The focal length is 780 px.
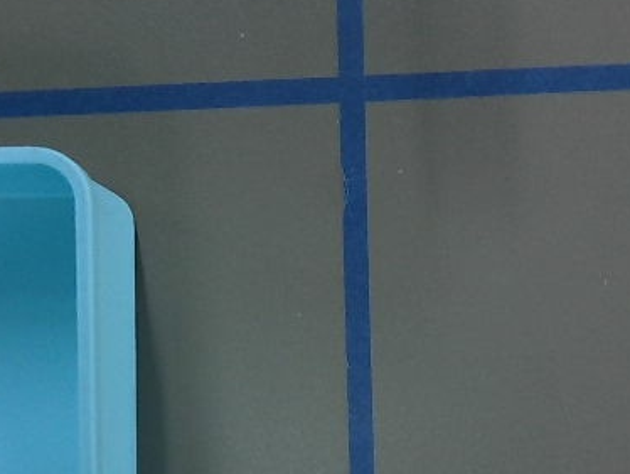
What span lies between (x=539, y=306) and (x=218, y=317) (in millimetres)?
131

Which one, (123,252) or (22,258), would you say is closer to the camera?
(123,252)

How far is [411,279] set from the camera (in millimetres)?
318

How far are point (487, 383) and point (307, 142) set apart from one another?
0.123 meters

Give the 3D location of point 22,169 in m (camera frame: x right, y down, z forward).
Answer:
(-0.085, -0.020, 0.223)

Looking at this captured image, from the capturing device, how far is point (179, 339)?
1.036ft

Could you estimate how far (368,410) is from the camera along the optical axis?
31.9cm

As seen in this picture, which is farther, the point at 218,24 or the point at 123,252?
the point at 218,24

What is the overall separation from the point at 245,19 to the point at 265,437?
170mm

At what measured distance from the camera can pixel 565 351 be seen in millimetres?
321

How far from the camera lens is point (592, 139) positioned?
319 millimetres

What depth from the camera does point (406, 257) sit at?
31.8cm

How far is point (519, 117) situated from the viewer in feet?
1.044

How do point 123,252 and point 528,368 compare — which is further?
point 528,368

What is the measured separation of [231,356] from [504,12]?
0.176 metres

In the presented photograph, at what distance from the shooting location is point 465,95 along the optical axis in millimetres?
317

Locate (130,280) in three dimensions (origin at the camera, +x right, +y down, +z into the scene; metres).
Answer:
(-0.071, 0.017, 0.295)

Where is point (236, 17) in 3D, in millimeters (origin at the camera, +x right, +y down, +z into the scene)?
(-31, -87, 314)

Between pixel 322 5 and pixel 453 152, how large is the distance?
0.078 metres

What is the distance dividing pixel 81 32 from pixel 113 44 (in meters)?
0.014

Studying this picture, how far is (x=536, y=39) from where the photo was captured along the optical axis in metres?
0.318
